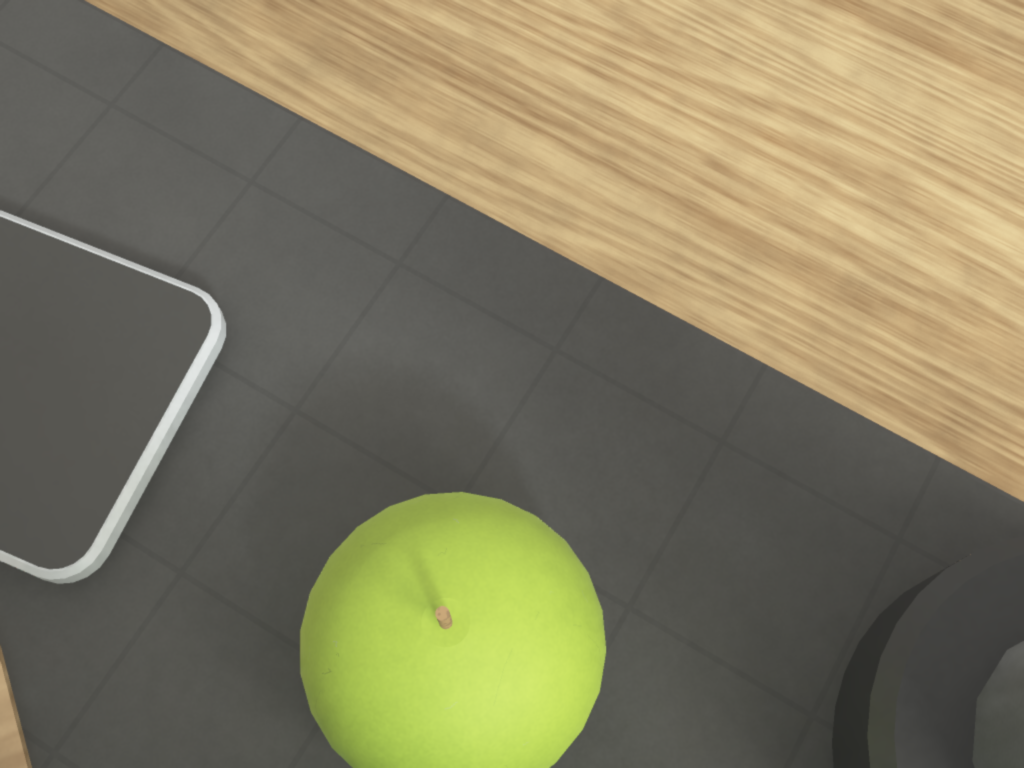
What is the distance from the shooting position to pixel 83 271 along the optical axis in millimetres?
284

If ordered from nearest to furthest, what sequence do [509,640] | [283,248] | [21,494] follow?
[509,640], [21,494], [283,248]

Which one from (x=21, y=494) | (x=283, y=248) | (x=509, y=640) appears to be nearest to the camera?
(x=509, y=640)

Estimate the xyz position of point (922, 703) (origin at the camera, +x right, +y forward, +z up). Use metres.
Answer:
(0.080, 0.224, -0.063)

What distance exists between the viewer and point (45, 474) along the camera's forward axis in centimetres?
26.6

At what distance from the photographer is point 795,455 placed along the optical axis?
0.278m

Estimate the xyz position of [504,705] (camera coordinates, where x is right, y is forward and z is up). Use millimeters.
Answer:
(-1, 207, -58)

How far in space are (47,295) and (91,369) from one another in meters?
0.024

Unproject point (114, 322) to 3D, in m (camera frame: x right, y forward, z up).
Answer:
(-0.097, 0.279, 0.015)

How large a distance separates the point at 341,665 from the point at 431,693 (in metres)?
0.018

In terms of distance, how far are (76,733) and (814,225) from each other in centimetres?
91.2

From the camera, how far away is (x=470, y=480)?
0.276m

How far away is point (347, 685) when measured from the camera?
0.689 feet

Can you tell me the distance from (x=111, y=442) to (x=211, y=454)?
0.023 metres

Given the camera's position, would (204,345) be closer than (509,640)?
No

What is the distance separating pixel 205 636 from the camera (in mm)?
263

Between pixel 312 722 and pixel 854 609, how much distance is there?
127 mm

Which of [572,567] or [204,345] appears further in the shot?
[204,345]

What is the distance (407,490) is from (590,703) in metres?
0.075

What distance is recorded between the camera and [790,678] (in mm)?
260

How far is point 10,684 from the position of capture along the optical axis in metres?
0.259

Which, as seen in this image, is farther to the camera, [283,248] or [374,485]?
[283,248]

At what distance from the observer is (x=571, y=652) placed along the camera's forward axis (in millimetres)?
215
